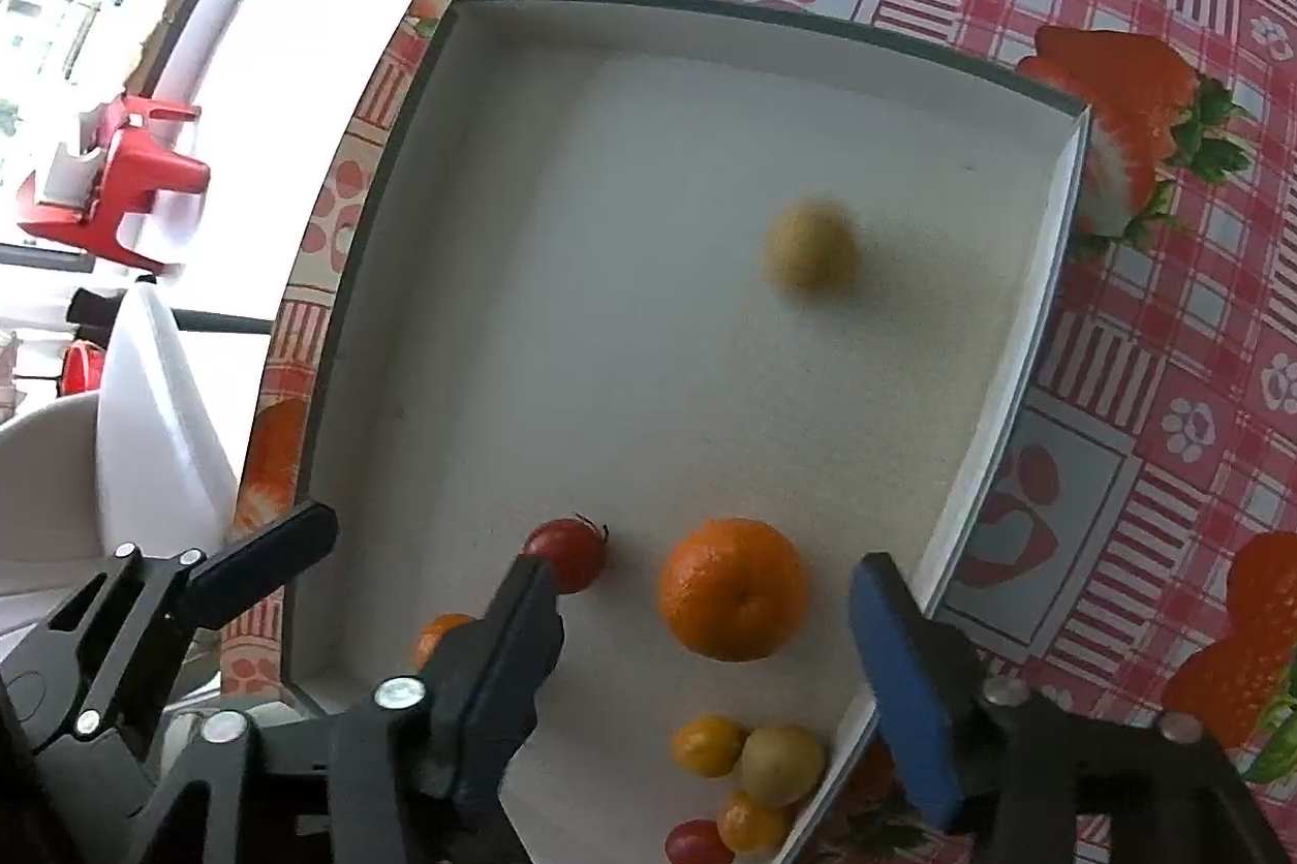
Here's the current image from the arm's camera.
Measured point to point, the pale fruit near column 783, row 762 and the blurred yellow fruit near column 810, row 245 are 152 millimetres apart.
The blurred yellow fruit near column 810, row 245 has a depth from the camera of 173 millimetres.
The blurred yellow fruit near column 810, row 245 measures 27 millimetres across.
